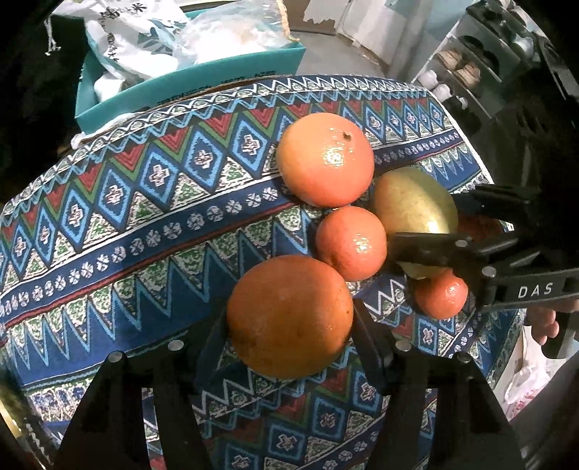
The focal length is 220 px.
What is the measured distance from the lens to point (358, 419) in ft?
0.40

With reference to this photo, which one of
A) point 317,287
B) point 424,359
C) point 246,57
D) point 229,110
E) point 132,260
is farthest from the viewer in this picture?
point 246,57

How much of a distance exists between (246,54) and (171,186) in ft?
0.76

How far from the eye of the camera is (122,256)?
0.379 feet

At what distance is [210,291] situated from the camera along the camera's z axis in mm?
130

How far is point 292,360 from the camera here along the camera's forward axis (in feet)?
0.28

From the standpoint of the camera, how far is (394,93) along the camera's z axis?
21.5 cm

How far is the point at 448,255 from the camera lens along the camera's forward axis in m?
0.09

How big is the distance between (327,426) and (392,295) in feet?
0.38

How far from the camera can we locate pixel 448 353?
0.15 meters

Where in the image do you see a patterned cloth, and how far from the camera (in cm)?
[127, 224], 12.0 cm

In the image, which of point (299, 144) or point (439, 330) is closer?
point (299, 144)

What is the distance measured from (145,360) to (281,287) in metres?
0.06

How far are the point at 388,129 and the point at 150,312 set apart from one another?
27.8cm

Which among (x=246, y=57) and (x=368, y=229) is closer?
(x=368, y=229)

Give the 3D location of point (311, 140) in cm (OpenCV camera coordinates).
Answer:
(1.3, -6.0, 11.8)

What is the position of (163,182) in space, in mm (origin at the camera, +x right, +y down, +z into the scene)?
(-85, -42, 131)

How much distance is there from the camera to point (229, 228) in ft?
0.47
